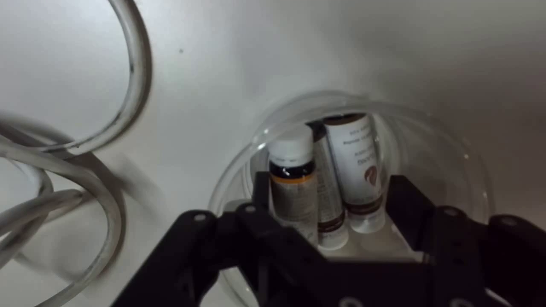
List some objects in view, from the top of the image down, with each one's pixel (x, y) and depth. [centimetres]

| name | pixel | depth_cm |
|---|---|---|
| white cable | [129, 17] | 16.0 |
| small labeled vial | [350, 137] | 15.9 |
| clear plastic container | [410, 143] | 19.2 |
| white cable | [9, 150] | 16.0 |
| small labeled vial | [294, 190] | 15.4 |
| white cable | [23, 220] | 13.6 |
| small labeled vial | [333, 234] | 18.0 |

